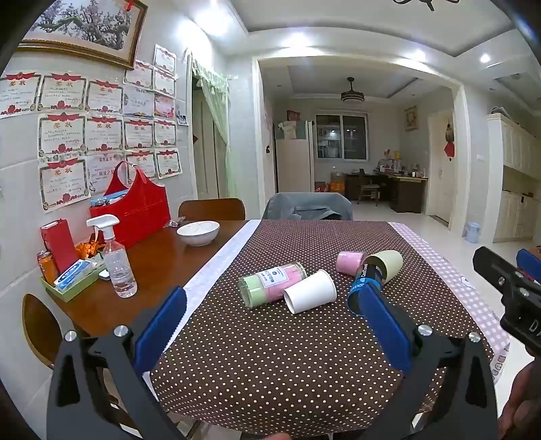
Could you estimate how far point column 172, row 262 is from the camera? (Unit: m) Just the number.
0.596
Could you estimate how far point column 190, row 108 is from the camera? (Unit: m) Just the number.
1.478
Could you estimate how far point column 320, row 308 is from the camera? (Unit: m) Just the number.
0.386
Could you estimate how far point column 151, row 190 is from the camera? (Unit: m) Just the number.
0.863
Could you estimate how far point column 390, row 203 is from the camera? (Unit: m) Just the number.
3.854
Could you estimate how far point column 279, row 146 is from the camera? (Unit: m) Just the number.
3.840
